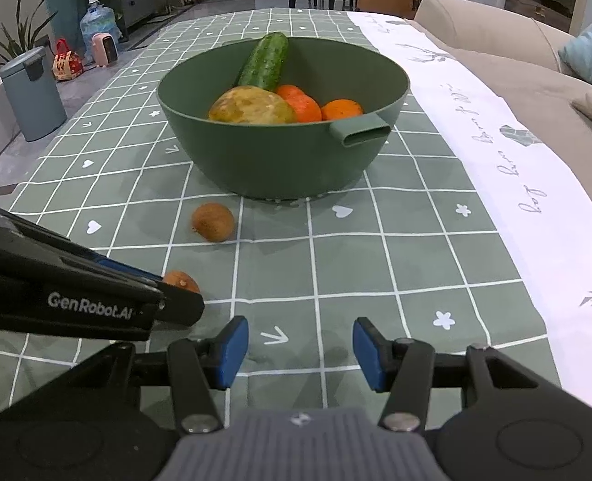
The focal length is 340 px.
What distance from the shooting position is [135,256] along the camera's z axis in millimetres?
222

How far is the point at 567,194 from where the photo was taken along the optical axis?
26.6 centimetres

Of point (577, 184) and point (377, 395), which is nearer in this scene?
point (377, 395)

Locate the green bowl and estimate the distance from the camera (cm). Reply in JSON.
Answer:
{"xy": [288, 162], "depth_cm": 20.2}

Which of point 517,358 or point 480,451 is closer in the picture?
point 480,451

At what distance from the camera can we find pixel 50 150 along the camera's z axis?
32.6cm

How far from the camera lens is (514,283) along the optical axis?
20.1cm

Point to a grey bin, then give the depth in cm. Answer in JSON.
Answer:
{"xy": [33, 94], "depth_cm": 106.1}

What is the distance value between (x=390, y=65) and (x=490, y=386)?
10.50 inches

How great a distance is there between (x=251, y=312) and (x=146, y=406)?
8.0 centimetres

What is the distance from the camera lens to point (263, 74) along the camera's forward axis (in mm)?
271

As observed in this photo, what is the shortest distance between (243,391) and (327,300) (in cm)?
7.1

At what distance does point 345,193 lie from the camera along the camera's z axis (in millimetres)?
259

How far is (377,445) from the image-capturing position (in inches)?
1.91

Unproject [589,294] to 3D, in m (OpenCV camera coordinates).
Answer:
(0.224, 0.041, 0.189)

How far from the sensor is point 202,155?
0.213 meters

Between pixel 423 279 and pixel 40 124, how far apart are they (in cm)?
166.0

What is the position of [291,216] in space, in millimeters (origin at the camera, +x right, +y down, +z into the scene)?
(-3, -17, 244)
